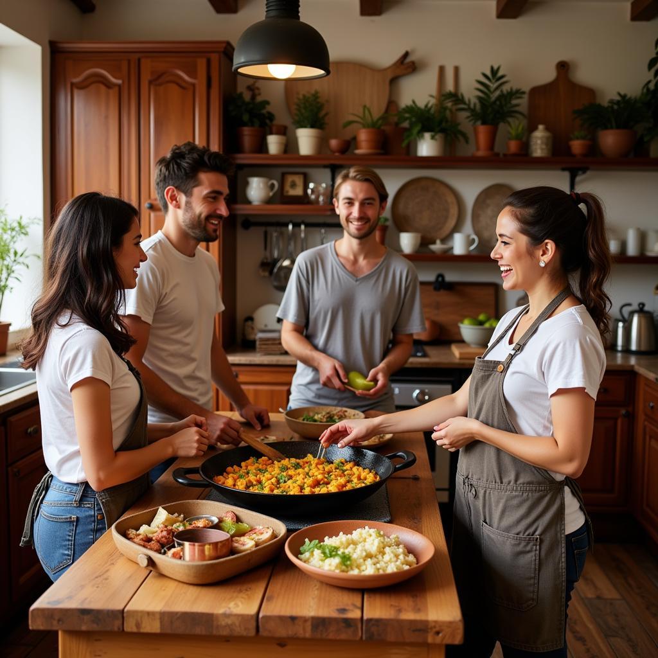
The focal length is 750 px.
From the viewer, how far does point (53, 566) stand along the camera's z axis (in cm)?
176

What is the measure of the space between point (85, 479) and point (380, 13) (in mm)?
3678

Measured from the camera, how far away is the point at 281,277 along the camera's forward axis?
4.61 m

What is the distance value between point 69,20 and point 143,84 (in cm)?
72

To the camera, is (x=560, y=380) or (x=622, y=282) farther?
(x=622, y=282)

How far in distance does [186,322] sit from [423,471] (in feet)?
3.15

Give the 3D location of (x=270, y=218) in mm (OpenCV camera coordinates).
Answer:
(-365, -696, 4695)

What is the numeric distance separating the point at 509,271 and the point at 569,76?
127 inches

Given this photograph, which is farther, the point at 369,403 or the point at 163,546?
the point at 369,403

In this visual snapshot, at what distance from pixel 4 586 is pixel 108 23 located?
3347 millimetres

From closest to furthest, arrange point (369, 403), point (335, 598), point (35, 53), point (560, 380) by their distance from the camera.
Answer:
point (335, 598), point (560, 380), point (369, 403), point (35, 53)

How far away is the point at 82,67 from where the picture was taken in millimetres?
4172

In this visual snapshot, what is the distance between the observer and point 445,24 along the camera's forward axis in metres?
4.52

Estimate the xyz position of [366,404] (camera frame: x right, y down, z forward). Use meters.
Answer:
(0.14, 0.29, 2.85)

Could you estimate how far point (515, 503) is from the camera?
172 cm

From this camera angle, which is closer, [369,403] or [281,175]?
[369,403]

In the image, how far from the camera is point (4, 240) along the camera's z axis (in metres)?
3.84

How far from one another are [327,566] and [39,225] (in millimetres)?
3353

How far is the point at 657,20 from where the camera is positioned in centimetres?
446

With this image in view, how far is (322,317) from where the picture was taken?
9.50 feet

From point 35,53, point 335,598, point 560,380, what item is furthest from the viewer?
point 35,53

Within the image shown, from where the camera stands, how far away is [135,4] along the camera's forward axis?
15.0ft

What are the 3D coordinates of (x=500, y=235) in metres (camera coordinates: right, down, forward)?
(0.41, -0.22, 1.80)
